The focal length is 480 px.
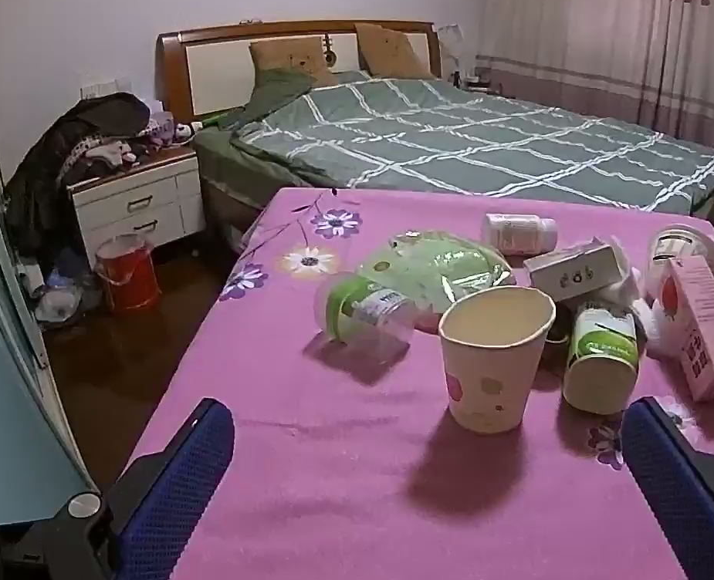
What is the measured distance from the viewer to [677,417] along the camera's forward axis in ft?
0.970

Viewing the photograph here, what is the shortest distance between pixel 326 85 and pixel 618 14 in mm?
2089

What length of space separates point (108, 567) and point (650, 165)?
1.882m

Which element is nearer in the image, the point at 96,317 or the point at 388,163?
the point at 388,163

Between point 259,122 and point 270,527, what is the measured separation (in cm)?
192.2

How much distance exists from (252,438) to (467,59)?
3666mm

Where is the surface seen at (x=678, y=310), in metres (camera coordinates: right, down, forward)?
(0.269, 0.020, 0.335)

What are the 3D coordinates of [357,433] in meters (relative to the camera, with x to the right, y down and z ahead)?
(-0.002, 0.098, 0.314)

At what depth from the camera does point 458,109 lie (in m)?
2.308

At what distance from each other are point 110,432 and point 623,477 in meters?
1.400

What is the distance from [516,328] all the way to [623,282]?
0.108 meters

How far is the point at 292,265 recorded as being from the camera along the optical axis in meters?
0.517

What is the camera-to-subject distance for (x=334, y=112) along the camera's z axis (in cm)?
209.3

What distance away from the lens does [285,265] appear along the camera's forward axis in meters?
0.517

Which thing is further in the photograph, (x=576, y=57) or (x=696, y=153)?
(x=576, y=57)

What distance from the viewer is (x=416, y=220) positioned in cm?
59.2

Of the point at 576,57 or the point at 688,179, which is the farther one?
the point at 576,57

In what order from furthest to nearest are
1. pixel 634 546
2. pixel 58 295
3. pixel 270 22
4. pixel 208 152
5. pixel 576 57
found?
pixel 576 57
pixel 270 22
pixel 208 152
pixel 58 295
pixel 634 546

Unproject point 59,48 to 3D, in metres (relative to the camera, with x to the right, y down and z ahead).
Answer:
(-1.400, -1.058, 1.650)

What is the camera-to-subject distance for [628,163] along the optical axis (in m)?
1.487

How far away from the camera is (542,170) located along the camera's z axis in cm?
138.9

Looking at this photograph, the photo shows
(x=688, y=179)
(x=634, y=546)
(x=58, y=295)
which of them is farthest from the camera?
(x=58, y=295)

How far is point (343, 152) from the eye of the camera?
1.526 meters
